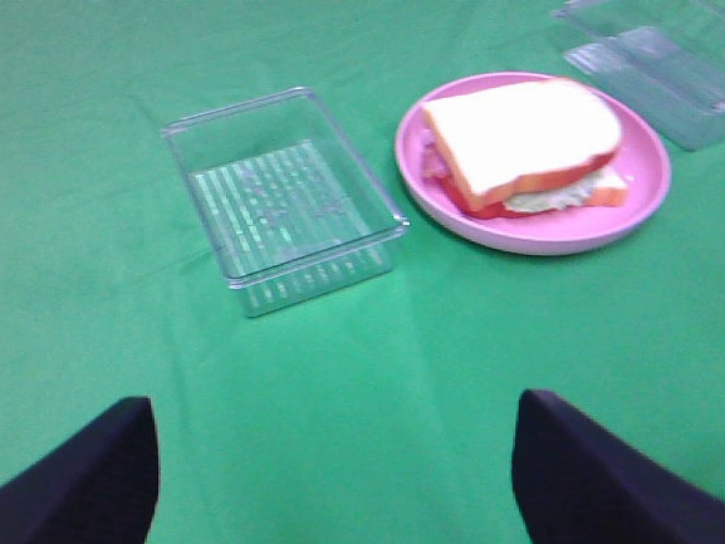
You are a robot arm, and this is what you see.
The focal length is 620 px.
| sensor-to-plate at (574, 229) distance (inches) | 19 |
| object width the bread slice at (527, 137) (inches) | 5 |
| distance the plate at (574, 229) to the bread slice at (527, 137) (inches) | 3 |
